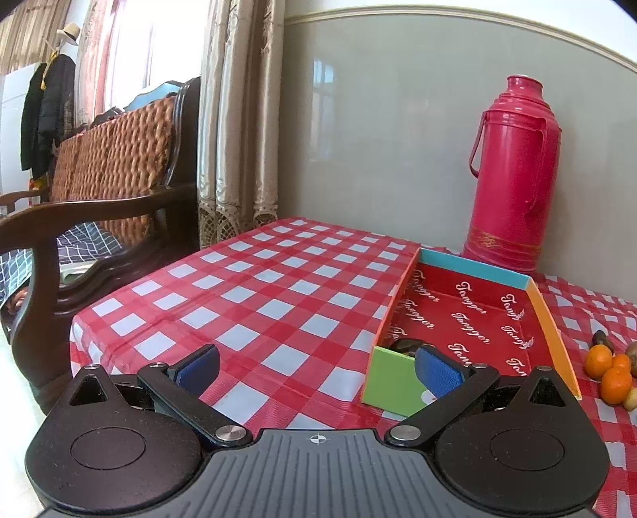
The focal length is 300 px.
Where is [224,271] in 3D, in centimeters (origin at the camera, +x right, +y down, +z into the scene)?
(-13.1, -0.6, 40.3)

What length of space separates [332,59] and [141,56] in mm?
1136

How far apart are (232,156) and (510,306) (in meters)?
0.61

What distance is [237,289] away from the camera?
0.36 metres

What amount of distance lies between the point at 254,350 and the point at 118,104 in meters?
1.70

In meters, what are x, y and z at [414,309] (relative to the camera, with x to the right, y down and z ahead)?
(0.115, 0.040, 0.343)

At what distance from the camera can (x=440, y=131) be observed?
1.707 ft

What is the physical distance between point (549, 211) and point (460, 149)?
225mm

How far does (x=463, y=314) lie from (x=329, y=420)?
0.749 ft

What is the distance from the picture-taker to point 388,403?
20.0cm

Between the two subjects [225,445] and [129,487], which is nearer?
[129,487]

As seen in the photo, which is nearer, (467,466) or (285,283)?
(467,466)

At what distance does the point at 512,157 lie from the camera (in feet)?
1.17

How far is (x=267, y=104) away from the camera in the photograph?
597mm

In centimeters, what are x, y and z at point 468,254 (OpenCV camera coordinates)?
(26.2, -3.8, 47.2)

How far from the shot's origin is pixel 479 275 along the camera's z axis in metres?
0.35

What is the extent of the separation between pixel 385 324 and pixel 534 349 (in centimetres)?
18.3

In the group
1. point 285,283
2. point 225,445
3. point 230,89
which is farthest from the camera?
point 230,89

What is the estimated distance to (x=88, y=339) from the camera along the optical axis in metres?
0.24

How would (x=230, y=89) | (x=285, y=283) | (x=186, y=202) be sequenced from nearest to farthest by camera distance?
(x=285, y=283) → (x=230, y=89) → (x=186, y=202)

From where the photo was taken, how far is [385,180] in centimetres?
61.2

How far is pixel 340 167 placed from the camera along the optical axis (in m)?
0.65

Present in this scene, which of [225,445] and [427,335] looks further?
[427,335]
